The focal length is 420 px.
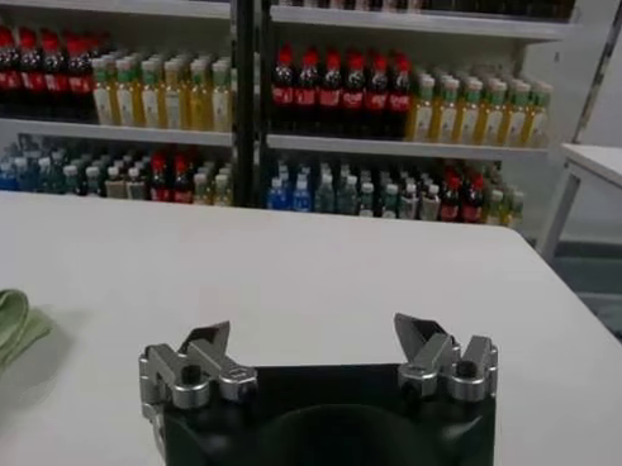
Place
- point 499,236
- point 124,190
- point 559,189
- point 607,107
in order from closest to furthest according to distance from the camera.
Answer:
point 499,236 < point 559,189 < point 124,190 < point 607,107

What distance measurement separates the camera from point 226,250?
1.735ft

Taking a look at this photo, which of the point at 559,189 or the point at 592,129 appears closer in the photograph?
the point at 559,189

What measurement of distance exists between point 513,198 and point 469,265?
3.218 feet

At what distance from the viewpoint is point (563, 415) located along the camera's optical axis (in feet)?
1.109

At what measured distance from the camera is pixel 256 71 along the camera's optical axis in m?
1.158

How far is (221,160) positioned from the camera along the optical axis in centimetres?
152.6

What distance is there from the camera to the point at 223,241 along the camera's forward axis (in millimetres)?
548

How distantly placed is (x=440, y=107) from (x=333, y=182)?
0.411m

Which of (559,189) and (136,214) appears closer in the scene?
(136,214)

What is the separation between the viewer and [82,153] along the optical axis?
150.6 centimetres

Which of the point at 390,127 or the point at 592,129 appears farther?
the point at 592,129

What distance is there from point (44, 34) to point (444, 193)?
1.343 m

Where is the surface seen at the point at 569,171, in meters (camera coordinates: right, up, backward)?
(0.707, 0.168, -1.154)

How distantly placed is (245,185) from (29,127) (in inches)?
27.19

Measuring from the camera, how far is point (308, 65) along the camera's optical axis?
124.7 centimetres

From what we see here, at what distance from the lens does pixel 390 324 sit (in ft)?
1.394

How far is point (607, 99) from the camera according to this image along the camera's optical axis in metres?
1.817

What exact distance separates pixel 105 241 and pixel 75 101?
98.0 cm

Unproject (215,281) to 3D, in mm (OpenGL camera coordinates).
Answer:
(-107, -55, -469)

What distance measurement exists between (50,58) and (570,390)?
4.837 feet

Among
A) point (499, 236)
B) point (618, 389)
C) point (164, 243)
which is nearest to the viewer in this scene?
point (618, 389)

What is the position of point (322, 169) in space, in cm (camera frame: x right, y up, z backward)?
(3.8, 21.7, -143.1)
